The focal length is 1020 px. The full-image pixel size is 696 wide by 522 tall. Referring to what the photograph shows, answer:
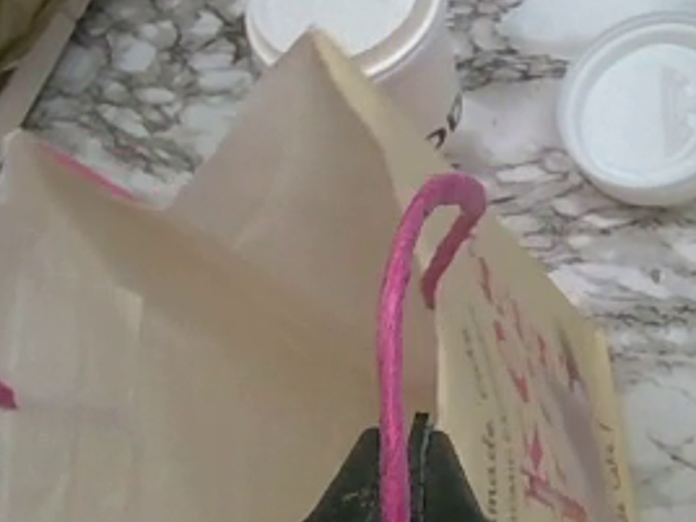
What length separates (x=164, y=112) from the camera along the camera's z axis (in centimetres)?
59.7

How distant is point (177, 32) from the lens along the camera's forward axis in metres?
0.616

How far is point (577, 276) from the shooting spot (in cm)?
48.5

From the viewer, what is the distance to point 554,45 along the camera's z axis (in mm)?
537

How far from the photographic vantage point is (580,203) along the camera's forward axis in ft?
1.636

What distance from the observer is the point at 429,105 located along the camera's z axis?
47.5 cm

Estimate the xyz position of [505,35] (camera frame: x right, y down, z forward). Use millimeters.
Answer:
(85, -120, 549)

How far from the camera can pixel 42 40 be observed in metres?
0.605

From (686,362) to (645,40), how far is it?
0.158 metres

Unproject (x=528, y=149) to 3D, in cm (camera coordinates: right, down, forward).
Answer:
(9.3, -5.6, 51.9)

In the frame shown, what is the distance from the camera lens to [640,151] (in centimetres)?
46.9

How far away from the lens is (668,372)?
17.88 inches

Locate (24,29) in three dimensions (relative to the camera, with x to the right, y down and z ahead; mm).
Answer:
(-173, -124, 579)
